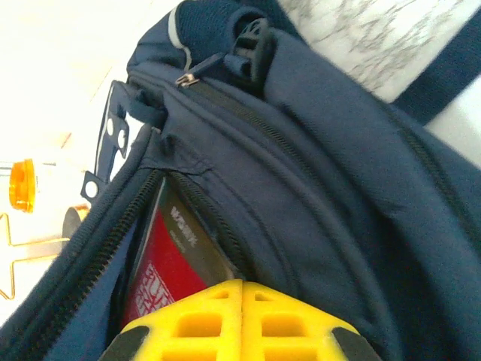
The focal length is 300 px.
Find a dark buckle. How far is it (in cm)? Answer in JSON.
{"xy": [254, 45], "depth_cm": 16.1}
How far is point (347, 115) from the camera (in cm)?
11.0
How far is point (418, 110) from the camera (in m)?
0.17
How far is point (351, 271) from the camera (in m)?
0.09
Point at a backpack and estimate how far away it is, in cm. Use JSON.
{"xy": [391, 236], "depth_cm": 9.9}
